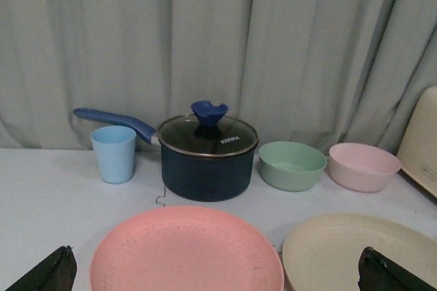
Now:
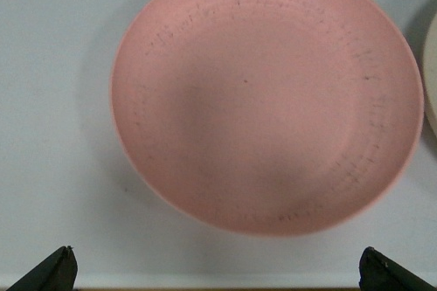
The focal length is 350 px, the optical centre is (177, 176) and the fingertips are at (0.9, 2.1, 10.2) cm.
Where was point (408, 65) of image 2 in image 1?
[276, 260]
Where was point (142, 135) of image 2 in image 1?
out of view
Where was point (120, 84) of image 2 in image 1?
[97, 264]
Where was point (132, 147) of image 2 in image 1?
out of view
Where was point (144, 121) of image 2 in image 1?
[109, 286]
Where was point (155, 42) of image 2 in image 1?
[124, 244]
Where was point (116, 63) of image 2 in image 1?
[97, 252]
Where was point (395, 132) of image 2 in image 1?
out of view
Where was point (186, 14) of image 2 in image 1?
[145, 231]
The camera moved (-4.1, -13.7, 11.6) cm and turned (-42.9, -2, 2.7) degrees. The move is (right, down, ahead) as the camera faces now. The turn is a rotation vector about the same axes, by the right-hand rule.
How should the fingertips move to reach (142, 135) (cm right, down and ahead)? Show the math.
Same point in image 1: out of view, so can't triangulate
Estimated depth ≈ 26.2 cm
Right of the camera = (x - centre x) * depth / focal length = (142 - 177) * 26.2 / 350 = -2.6 cm
Down from the camera = (y - centre y) * depth / focal length = (135 - 176) * 26.2 / 350 = -3.1 cm
Offset = (right, down, depth) - fingertips = (-2.6, -3.1, 26.2) - (0.9, 2.1, 10.2) = (-3.5, -5.2, 16.0) cm
Between the fingers? no
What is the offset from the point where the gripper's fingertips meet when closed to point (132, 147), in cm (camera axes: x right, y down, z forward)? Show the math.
Same point in image 1: out of view, so can't triangulate
Estimated depth ≈ 24.6 cm
Right of the camera = (x - centre x) * depth / focal length = (132 - 177) * 24.6 / 350 = -3.2 cm
Down from the camera = (y - centre y) * depth / focal length = (147 - 176) * 24.6 / 350 = -2.0 cm
Offset = (right, down, depth) - fingertips = (-3.2, -2.0, 24.6) - (0.9, 2.1, 10.2) = (-4.1, -4.1, 14.4) cm
Between the fingers? no
